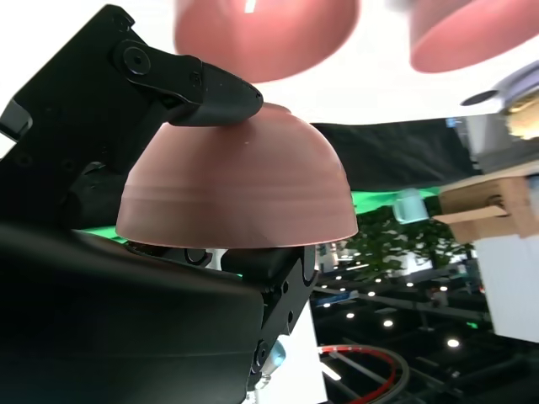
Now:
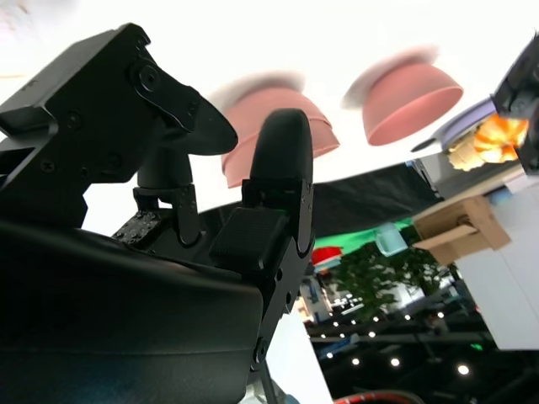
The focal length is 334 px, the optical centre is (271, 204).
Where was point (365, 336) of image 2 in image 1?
[365, 294]
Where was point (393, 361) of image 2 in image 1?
[386, 322]
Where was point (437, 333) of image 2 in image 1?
[435, 305]
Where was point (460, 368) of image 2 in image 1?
[450, 341]
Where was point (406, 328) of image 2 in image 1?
[406, 295]
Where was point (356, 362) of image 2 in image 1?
[350, 316]
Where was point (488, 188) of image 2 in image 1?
[531, 171]
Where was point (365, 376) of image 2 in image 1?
[355, 330]
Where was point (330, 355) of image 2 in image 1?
[327, 305]
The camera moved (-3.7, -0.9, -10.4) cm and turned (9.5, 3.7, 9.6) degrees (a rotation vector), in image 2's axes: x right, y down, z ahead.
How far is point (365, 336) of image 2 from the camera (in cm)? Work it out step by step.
Same point in image 1: (365, 294)
Lens distortion: small
With the camera's turn undone = (365, 294) rotated by (-9.5, -3.7, -9.6) degrees = (366, 338)
Shift in y = 338 - 336 = 2 px, too small to triangulate
Estimated depth ~ 574.3 cm
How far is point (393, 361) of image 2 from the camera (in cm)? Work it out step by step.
Same point in image 1: (386, 322)
Lens distortion: small
With the camera's turn undone = (386, 322) rotated by (-9.5, -3.7, -9.6) degrees = (393, 364)
Shift in y = 364 - 361 = 3 px, too small to triangulate
Estimated depth ~ 540.0 cm
